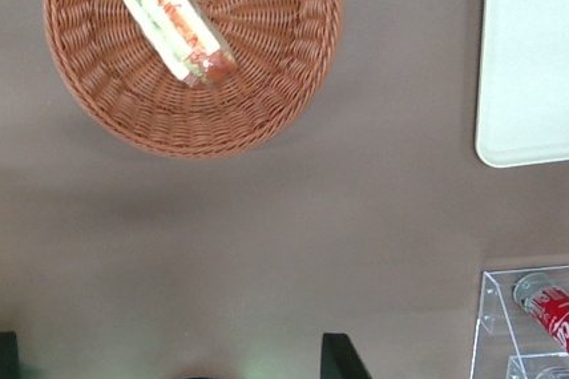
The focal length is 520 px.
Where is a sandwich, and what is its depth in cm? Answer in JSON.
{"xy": [173, 20], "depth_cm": 46.7}
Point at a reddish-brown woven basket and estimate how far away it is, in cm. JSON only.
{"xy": [275, 49], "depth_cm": 56.4}
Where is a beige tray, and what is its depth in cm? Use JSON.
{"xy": [561, 36], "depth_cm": 56.7}
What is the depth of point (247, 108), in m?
0.577
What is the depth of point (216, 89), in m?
0.579
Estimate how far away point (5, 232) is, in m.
0.654
